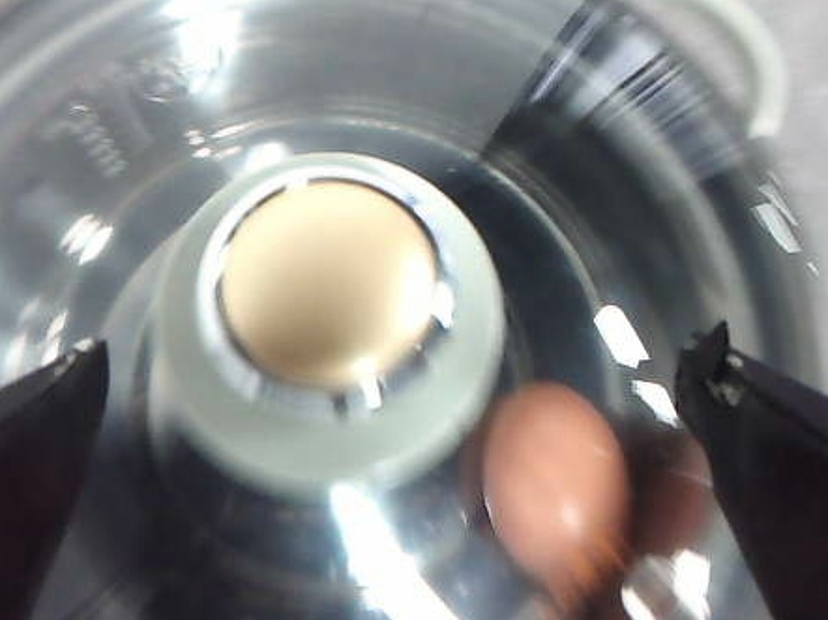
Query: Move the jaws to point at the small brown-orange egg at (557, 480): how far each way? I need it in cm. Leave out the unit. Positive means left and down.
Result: -4.7, +9.4
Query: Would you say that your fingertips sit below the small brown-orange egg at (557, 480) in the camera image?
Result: no
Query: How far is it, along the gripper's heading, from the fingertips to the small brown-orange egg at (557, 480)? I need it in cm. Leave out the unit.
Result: 8.9
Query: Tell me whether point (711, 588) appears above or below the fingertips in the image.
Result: below
